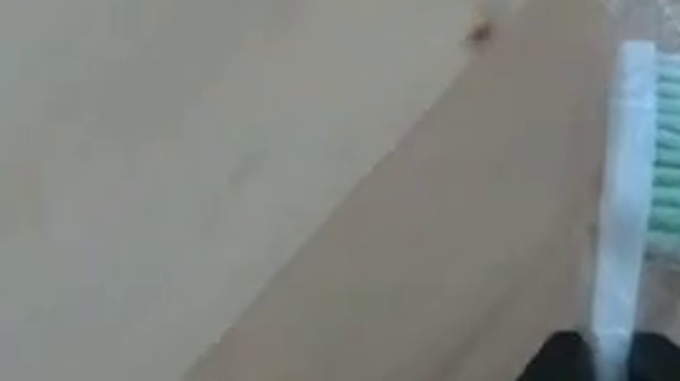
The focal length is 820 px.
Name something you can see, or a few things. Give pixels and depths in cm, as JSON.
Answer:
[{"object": "white-and-green toothbrush", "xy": [671, 175], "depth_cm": 11.1}]

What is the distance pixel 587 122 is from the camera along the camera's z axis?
0.386 feet

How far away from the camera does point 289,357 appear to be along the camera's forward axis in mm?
111

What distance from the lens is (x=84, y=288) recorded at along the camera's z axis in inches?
4.62

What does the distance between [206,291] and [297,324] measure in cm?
1.3

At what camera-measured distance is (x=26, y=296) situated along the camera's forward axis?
118 millimetres

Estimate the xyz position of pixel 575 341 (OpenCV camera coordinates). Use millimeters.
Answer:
(29, 19, 99)

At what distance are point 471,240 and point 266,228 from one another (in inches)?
1.11

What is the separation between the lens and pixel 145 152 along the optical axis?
12.3cm

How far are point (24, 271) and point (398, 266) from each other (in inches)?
1.92

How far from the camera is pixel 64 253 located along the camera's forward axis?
11.9 centimetres

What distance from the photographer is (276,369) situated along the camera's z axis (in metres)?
0.111

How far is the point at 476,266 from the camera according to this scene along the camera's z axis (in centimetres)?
11.3

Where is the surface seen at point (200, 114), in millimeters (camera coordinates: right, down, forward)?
(-19, -11, 124)

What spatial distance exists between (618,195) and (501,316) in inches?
0.95
